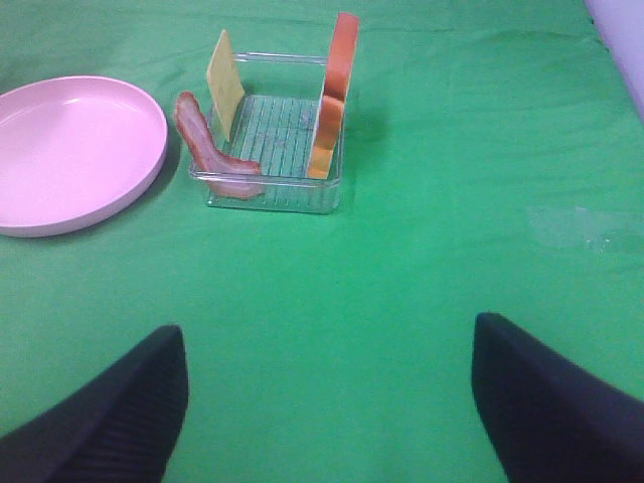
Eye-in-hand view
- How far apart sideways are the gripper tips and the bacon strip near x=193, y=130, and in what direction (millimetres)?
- 104 millimeters to the left
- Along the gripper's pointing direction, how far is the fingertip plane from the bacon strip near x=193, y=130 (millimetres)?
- About 336 millimeters
